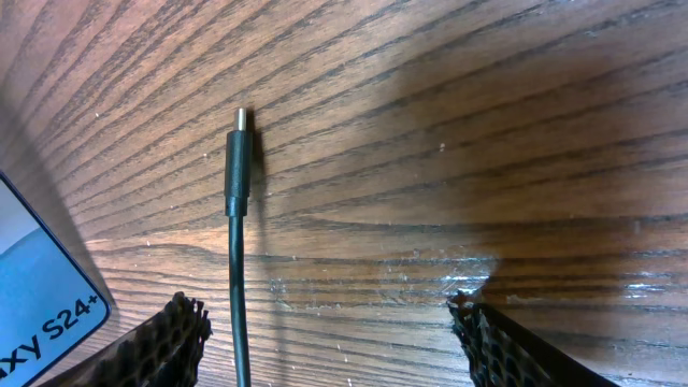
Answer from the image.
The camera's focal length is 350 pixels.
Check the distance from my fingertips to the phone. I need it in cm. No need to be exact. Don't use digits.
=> Sixteen centimetres
